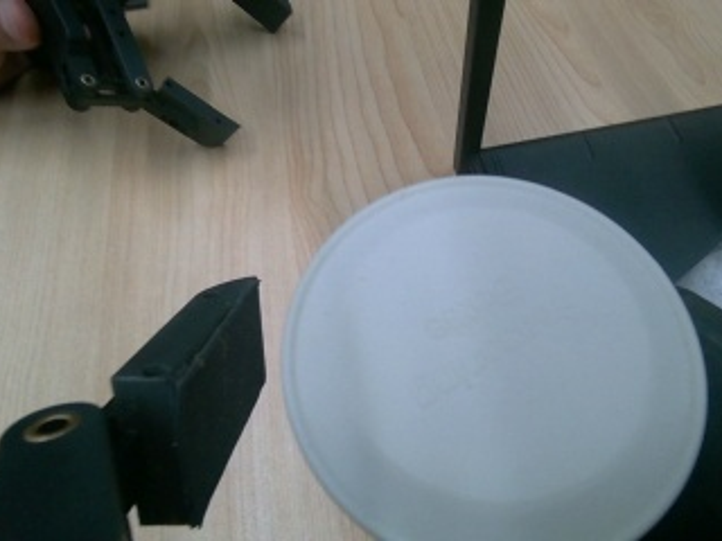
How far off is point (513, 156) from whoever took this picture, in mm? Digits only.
256
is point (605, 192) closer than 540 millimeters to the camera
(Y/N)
Y
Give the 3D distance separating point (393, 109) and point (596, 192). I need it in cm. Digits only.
12.5
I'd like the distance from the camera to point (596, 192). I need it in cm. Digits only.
24.1
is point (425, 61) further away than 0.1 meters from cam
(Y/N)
Y
